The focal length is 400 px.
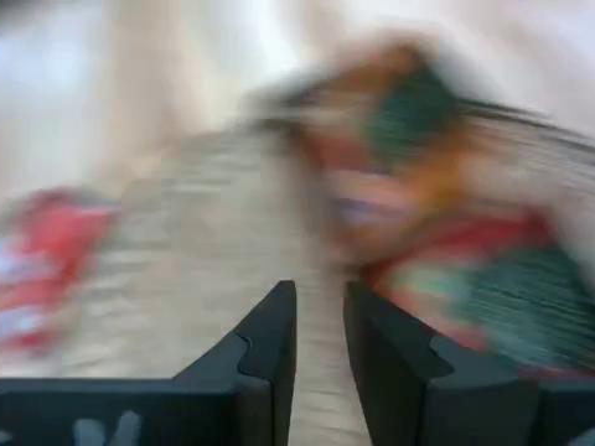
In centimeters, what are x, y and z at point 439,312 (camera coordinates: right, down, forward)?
(5.2, 3.3, 15.0)

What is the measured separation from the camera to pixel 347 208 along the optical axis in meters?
0.18

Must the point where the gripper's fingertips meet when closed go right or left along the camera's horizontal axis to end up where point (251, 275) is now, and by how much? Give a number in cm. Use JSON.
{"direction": "left", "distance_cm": 3.3}

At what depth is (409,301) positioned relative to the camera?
154mm

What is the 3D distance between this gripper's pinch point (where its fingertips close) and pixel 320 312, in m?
0.10

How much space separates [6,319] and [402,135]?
11.06 inches

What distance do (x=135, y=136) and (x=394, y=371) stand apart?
0.28 m

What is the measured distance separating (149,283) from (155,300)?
0.042 feet

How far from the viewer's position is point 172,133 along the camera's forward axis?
29.1 centimetres

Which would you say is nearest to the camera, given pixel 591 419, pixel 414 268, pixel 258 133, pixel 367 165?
pixel 591 419

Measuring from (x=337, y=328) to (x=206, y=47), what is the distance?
9.56 inches

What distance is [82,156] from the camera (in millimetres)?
306

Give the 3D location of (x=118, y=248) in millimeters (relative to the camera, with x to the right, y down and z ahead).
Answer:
(-119, 17, 260)

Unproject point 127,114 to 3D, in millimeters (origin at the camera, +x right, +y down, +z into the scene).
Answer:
(-135, -86, 312)

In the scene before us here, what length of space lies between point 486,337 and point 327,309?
0.273 ft

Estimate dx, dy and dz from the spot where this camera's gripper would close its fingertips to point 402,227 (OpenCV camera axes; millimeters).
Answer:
(37, -18, 57)

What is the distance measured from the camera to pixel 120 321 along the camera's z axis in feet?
0.78

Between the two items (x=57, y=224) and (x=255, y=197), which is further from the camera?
(x=57, y=224)

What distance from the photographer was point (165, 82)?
0.31 meters

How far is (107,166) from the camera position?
11.62 inches

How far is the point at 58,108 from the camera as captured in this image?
0.34m

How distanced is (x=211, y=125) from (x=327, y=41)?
10.2 centimetres

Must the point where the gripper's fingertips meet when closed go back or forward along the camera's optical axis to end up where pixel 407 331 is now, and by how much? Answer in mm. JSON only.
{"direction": "back", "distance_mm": 34}

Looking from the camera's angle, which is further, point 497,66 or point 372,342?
point 497,66

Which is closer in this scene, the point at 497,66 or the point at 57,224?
the point at 497,66

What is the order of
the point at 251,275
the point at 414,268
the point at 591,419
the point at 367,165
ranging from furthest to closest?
the point at 251,275 > the point at 367,165 > the point at 414,268 > the point at 591,419

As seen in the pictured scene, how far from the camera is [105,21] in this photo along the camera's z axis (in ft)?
1.20
